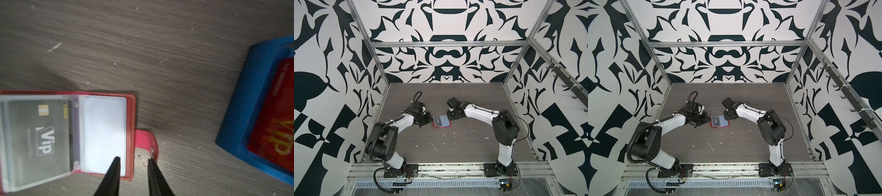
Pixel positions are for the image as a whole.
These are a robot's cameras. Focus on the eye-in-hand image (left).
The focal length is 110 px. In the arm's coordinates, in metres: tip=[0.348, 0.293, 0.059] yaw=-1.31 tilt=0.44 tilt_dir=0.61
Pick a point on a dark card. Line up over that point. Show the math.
Dark card: pixel (39, 136)
Spot straight below the gripper: (143, 142)
Error right in the image ≈ -0.099 m
Error up in the image ≈ 0.015 m
Image right, in the arm's axes = (cos(yaw), sin(yaw)) = (cos(-1.31), sin(-1.31)) = (0.258, -0.966)
Image up, in the arm's axes = (-sin(yaw), cos(yaw)) = (0.966, 0.258)
Move = error right × image right + error up × image up = -0.099 × (0.258, -0.966) + 0.015 × (0.966, 0.258) = (-0.011, 0.100) m
New position = tip + move = (0.348, 0.293) + (-0.011, 0.100) = (0.337, 0.393) m
Distance to move = √((-0.011)² + 0.100²) = 0.101 m
Lined up before the move (within 0.02 m)? 0.101 ≥ 0.02, so no
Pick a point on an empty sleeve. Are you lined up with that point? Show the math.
Empty sleeve: pixel (104, 130)
Spot straight below the gripper: (143, 142)
Error right in the image ≈ -0.046 m
Error up in the image ≈ 0.013 m
Image right, in the arm's axes = (cos(yaw), sin(yaw)) = (cos(-1.31), sin(-1.31)) = (0.258, -0.966)
Image up, in the arm's axes = (-sin(yaw), cos(yaw)) = (0.966, 0.258)
Move = error right × image right + error up × image up = -0.046 × (0.258, -0.966) + 0.013 × (0.966, 0.258) = (0.001, 0.048) m
New position = tip + move = (0.348, 0.293) + (0.001, 0.048) = (0.349, 0.341) m
Distance to move = √(0.001² + 0.048²) = 0.048 m
Lined up (within 0.02 m)? 0.048 ≥ 0.02, so no
